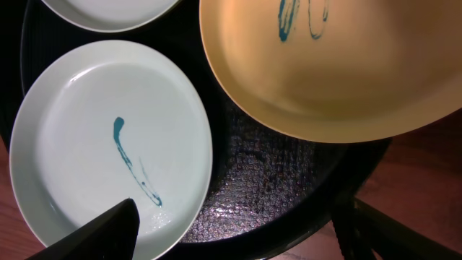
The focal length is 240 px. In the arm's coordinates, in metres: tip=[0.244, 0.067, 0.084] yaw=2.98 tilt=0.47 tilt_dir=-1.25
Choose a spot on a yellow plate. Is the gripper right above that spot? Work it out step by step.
Yellow plate: at (339, 68)
Where the gripper would land: (256, 172)
Gap right in the picture ≈ 0.056 m
Gap up in the picture ≈ 0.073 m
Picture right, in the arm's axes = (cos(yaw), sin(yaw)) = (cos(2.98), sin(2.98)) = (-0.987, 0.161)
Picture up, in the arm's axes = (-sin(yaw), cos(yaw)) = (-0.161, -0.987)
Move = gap right * picture right + gap up * picture up = 0.056 * (-0.987, 0.161) + 0.073 * (-0.161, -0.987) = (-0.067, -0.063) m
New position = tip + move = (0.244, 0.067) + (-0.067, -0.063) = (0.177, 0.004) m
Distance to move = sqrt((-0.067)^2 + (-0.063)^2) = 0.092 m
Lined up (within 0.02 m)? 0.092 >= 0.02, so no
